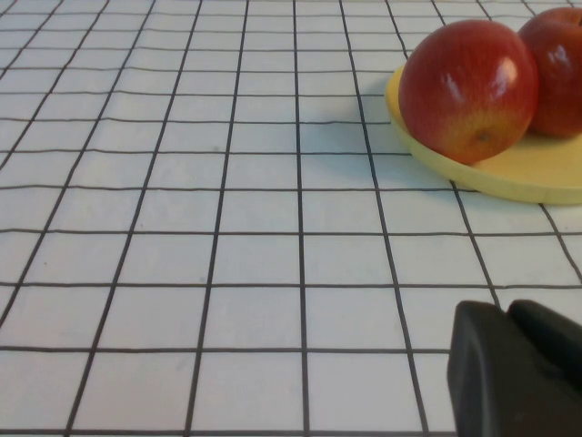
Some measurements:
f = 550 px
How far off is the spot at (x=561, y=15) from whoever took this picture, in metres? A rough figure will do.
Around 0.35 m.
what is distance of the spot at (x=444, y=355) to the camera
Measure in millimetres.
Around 251 mm.
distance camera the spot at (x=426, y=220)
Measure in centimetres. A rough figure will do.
Around 32 cm.
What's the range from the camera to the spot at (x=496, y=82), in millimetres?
Around 301 mm.
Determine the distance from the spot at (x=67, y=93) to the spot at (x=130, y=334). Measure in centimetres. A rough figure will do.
Around 25 cm.
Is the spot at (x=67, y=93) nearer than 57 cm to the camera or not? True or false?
True.
